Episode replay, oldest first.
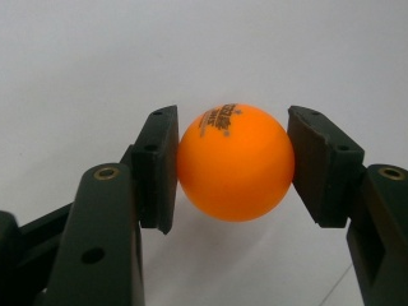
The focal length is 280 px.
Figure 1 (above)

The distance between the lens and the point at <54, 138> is 140mm.
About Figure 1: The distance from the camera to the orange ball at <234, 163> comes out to 72mm.
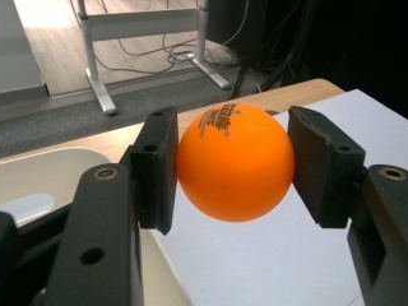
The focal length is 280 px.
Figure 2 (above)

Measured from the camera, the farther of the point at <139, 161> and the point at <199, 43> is the point at <199, 43>.
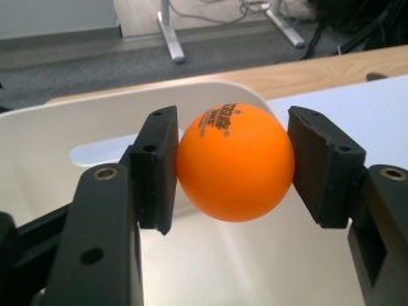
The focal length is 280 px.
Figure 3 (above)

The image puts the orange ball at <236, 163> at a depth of 93mm.
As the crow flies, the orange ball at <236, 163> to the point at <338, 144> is 32mm.
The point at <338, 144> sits 81mm from the camera.
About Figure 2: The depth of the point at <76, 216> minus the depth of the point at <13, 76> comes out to -1440mm.
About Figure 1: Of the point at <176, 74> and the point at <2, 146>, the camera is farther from the point at <176, 74>.
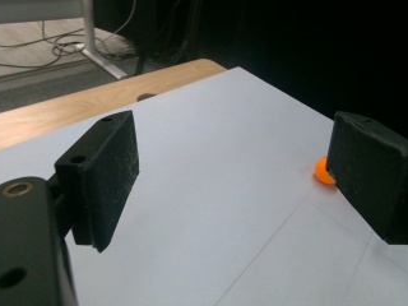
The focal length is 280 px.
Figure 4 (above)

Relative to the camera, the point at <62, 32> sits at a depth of 2165mm.
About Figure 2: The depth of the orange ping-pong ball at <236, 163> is 92mm.
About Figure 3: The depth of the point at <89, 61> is 1507mm.
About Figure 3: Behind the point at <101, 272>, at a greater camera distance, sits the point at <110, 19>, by 1521mm.
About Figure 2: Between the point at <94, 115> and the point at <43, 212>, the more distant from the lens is the point at <94, 115>.
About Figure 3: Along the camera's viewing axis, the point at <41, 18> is 1476mm out.
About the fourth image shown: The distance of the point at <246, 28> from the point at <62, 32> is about 1538mm.
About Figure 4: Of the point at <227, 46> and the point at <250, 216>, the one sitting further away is the point at <227, 46>.
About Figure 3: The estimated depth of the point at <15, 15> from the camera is 1435mm.
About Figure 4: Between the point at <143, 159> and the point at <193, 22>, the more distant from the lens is the point at <193, 22>.
